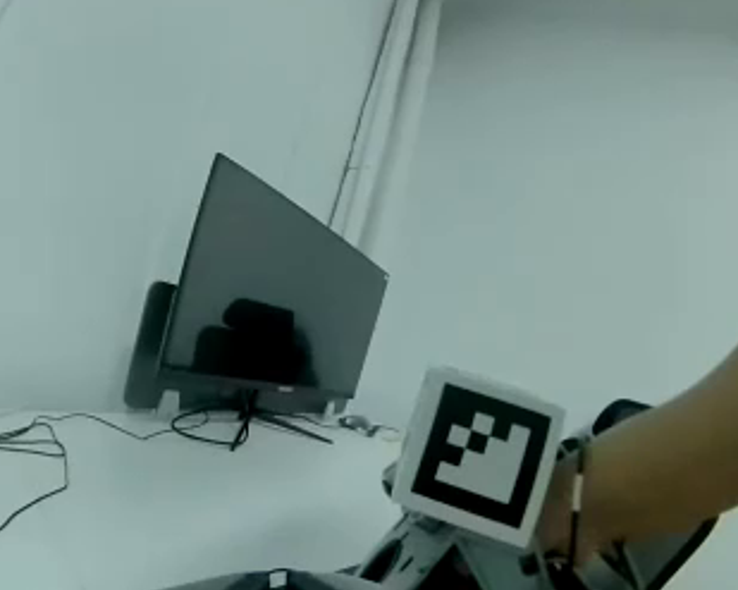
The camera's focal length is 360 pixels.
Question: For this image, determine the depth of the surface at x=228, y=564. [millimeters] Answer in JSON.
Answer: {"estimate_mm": 249}

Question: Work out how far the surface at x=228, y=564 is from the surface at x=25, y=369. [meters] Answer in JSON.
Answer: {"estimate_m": 0.504}

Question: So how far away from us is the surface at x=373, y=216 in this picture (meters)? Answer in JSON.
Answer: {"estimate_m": 1.350}

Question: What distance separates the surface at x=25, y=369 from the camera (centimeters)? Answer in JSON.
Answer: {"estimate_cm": 42.2}

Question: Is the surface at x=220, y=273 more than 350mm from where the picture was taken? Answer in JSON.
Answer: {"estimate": true}

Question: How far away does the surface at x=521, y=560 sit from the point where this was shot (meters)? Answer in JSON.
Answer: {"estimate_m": 0.131}

